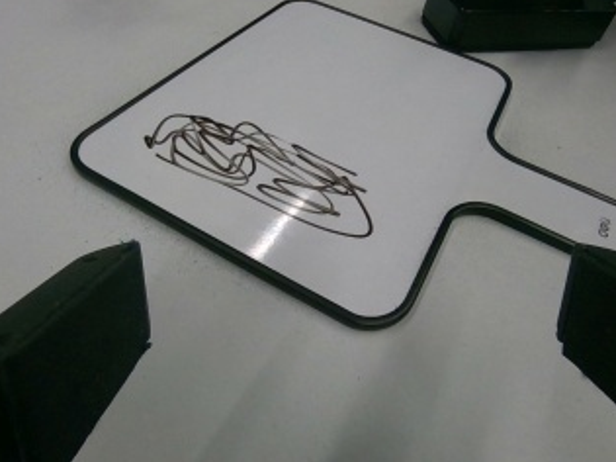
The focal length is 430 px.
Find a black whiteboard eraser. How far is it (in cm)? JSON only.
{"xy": [474, 22], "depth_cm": 26.6}
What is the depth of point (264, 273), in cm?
15.9
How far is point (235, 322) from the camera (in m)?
0.149
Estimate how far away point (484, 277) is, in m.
0.172
